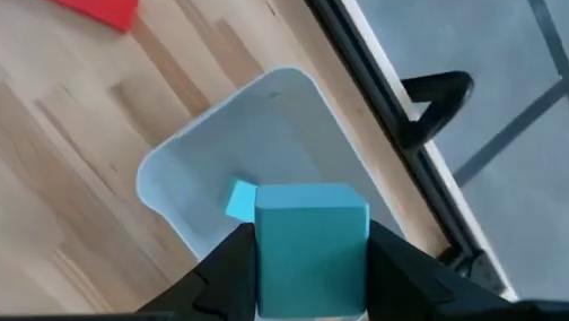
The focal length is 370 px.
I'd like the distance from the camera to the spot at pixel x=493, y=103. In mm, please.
1542 mm

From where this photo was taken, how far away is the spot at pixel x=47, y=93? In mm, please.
272 mm

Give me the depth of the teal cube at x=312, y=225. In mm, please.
93 mm

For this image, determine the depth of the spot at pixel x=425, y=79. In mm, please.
407 mm

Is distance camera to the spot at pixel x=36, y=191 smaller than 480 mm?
yes

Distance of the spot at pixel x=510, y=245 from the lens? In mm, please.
1663 mm

